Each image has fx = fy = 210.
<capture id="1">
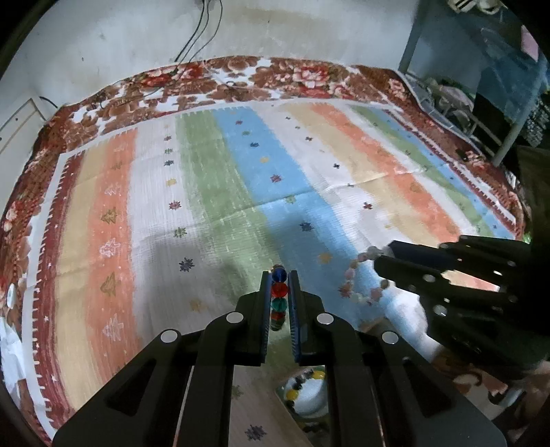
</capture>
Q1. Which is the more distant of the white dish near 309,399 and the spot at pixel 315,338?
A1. white dish near 309,399

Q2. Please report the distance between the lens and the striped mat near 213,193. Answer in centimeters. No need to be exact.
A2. 35

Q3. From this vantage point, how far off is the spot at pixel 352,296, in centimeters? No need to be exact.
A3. 27

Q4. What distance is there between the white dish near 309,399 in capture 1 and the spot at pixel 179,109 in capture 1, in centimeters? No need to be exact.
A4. 75

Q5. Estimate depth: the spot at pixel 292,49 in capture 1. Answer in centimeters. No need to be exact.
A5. 78

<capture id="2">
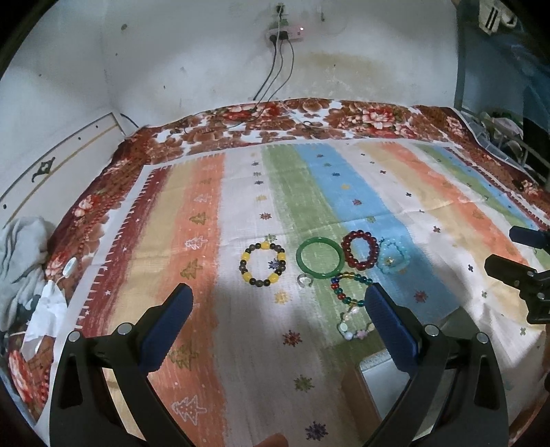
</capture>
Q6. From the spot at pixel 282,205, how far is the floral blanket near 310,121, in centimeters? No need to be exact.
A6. 60

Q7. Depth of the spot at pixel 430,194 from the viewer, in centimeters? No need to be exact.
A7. 43

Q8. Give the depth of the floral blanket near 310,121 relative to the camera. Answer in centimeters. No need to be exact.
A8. 84

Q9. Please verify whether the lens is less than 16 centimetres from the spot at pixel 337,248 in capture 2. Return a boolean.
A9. false

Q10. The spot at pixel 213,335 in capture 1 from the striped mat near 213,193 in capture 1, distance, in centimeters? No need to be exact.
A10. 32

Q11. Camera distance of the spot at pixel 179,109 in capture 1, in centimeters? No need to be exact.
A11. 53

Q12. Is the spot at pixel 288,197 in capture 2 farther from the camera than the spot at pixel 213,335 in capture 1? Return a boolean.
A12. true

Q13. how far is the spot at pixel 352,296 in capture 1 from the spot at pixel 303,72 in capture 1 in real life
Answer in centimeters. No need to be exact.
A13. 90

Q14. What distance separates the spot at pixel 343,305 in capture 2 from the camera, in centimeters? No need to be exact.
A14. 26

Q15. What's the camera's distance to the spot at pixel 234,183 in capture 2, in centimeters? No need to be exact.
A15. 49

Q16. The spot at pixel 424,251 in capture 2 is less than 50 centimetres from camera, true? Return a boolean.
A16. true

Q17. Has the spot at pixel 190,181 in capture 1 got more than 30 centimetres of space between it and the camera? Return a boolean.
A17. true

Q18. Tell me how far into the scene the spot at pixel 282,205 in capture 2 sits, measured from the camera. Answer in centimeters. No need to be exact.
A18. 42

